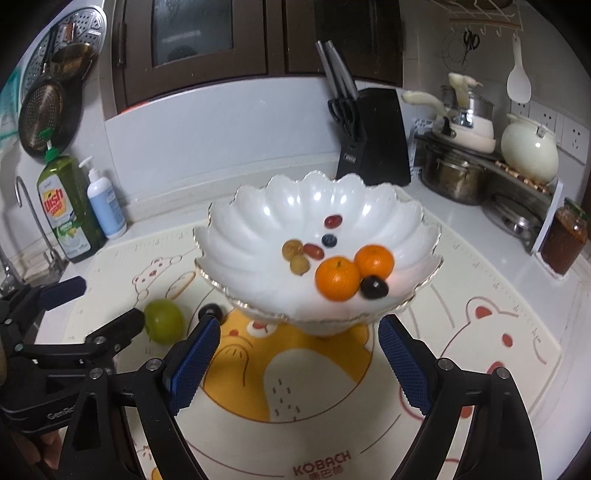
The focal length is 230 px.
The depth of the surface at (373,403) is 155 mm.
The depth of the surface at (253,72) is 391 mm.
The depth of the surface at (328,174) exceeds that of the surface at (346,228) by 185 mm.
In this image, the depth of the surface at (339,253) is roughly 298 mm.
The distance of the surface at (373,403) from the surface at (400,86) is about 760 mm.
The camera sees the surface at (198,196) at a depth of 453 mm.
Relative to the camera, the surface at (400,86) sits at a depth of 499 mm.
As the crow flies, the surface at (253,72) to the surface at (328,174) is 310 mm.
